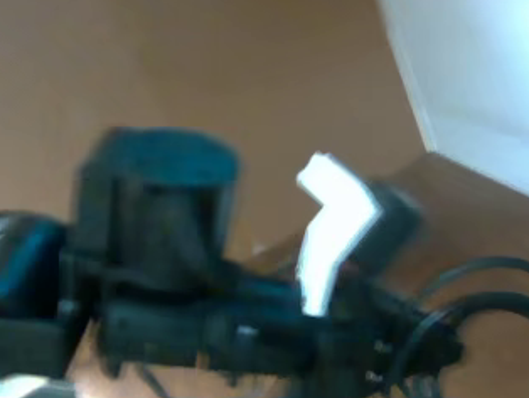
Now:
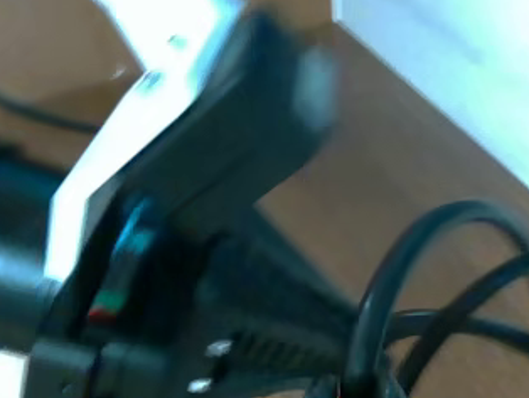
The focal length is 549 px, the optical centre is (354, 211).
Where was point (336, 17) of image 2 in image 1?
[430, 149]
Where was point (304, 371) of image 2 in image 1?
moved
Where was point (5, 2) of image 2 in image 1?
hidden
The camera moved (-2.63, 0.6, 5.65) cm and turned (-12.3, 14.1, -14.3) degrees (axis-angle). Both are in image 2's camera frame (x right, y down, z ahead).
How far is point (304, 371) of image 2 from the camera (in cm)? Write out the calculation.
Same point in image 1: it moved, so can't triangulate
Estimated depth ≈ 18.4 cm
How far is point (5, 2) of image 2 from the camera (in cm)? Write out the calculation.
Same point in image 1: hidden, so can't triangulate
Estimated depth ≈ 77.3 cm
